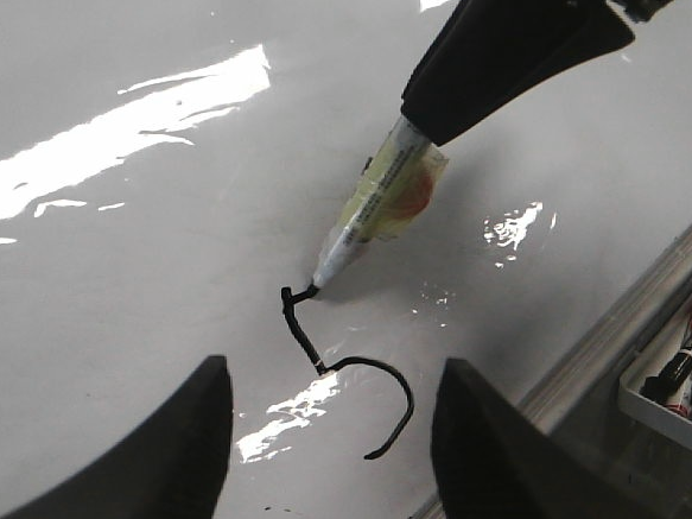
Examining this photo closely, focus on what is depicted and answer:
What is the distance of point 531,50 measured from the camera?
187 mm

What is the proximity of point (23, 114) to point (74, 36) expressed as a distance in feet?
0.143

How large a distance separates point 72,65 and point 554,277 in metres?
0.252

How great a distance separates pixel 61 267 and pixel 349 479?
0.464 ft

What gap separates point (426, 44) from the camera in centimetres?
32.3

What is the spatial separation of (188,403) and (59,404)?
14.8 centimetres

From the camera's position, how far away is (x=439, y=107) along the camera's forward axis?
0.208 m

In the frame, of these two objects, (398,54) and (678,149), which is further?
(678,149)

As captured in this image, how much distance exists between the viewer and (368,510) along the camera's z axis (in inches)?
9.54

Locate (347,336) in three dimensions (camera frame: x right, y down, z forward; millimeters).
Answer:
(0, 34, 260)

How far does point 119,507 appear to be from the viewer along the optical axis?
0.066 meters

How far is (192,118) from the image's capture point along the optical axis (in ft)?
0.858

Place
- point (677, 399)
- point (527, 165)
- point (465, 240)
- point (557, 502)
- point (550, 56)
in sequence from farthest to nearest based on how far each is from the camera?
point (677, 399), point (527, 165), point (465, 240), point (550, 56), point (557, 502)

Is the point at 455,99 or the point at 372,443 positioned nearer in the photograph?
the point at 455,99

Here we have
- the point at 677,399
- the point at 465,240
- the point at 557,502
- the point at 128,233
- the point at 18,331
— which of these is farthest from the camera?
the point at 677,399

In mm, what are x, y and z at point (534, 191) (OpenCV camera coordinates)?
(103, -37, 321)

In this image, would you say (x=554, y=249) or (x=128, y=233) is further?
(x=554, y=249)

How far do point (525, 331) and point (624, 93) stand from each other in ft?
0.589

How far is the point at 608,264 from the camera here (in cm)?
32.6

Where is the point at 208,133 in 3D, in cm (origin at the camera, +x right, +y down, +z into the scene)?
(-6.2, -5.7, 26.2)

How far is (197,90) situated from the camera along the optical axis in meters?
0.266

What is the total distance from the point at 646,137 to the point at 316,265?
0.768 ft

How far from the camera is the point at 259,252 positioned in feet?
0.839
